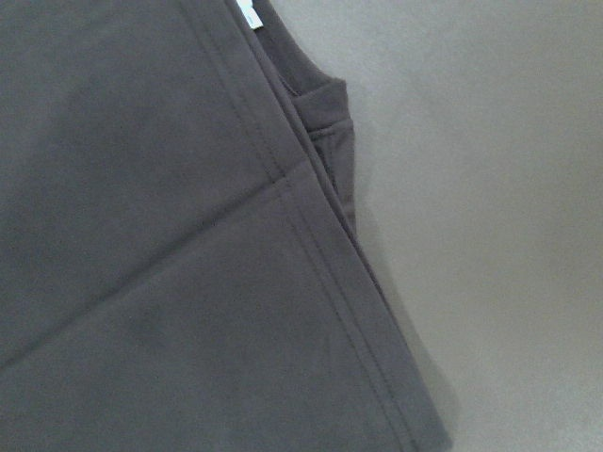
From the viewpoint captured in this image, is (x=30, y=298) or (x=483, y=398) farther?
(x=30, y=298)

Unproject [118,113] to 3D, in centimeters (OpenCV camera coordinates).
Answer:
(-8.9, -5.4, 21.0)

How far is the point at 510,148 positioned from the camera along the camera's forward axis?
0.633 ft

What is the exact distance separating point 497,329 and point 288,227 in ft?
0.34

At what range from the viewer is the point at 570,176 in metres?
0.19

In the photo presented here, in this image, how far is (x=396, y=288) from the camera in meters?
0.20

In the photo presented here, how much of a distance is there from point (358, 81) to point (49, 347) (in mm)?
195

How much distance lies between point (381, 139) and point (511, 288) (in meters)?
0.09

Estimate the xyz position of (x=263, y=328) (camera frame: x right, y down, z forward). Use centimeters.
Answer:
(-1.8, 4.7, 19.9)

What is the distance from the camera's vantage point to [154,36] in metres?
0.21

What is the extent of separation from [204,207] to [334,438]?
0.12 meters

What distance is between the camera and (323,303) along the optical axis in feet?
0.65

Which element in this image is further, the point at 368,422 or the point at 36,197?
the point at 36,197

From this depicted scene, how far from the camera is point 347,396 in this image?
196 mm

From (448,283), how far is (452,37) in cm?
11.1

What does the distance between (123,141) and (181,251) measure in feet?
0.20

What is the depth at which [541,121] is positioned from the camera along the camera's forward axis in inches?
7.54

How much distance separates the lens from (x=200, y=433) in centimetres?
20.2

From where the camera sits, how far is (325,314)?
0.20 meters

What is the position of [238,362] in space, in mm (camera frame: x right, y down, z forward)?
(-29, 63, 200)
